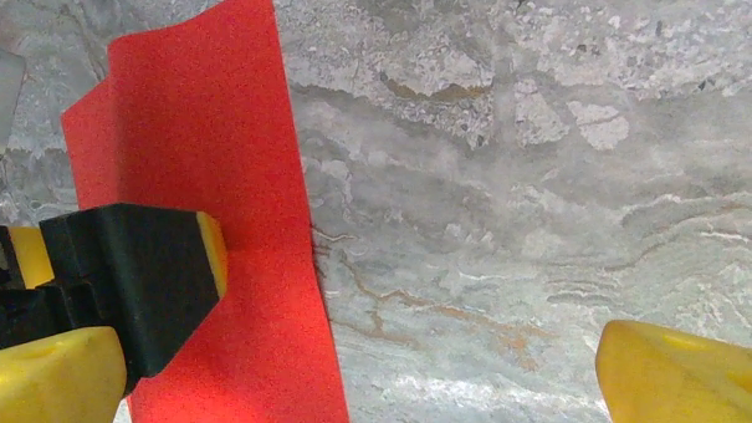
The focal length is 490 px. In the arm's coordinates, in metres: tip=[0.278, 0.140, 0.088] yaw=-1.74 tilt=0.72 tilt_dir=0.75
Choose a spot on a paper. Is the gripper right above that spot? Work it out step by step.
Paper: at (187, 127)
Where the gripper would land: (493, 269)
Error right in the image ~ -0.148 m
Error up in the image ~ 0.051 m
Image right, in the arm's axes = (cos(yaw), sin(yaw)) = (cos(-1.74), sin(-1.74)) = (-0.168, -0.986)
Image up, in the arm's axes = (-sin(yaw), cos(yaw)) = (0.986, -0.168)
Move = error right * image right + error up * image up = -0.148 * (-0.168, -0.986) + 0.051 * (0.986, -0.168) = (0.075, 0.137) m
New position = tip + move = (0.278, 0.140) + (0.075, 0.137) = (0.353, 0.277) m
Distance to move = sqrt(0.075**2 + 0.137**2) = 0.156 m
Lined up (within 0.02 m)? 0.156 >= 0.02, so no
